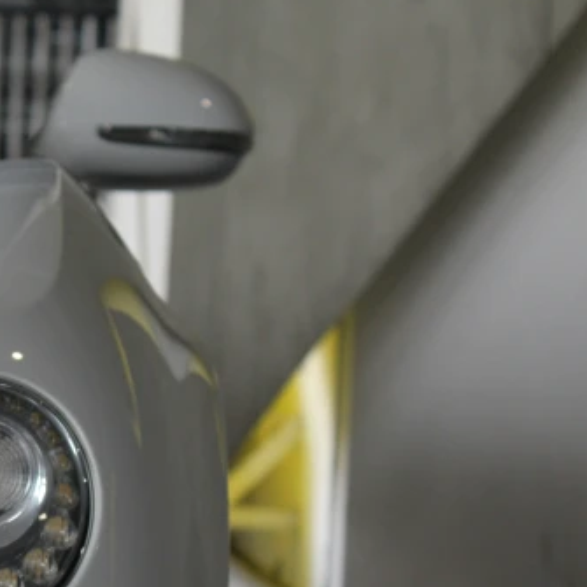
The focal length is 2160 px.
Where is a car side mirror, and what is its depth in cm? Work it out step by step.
Pixel: (144, 123)
Edges: (48, 116), (251, 132)
Size in the image = √((251 − 48)² + (132 − 116)²) = 204 px
Physical size ≈ 18.8 cm
Depth = focal length × physical size ÷ size in the image = 2160 × 18.8 ÷ 204 = 199.1 cm
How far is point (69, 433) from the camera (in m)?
1.202
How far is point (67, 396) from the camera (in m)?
1.203
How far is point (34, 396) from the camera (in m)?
1.204
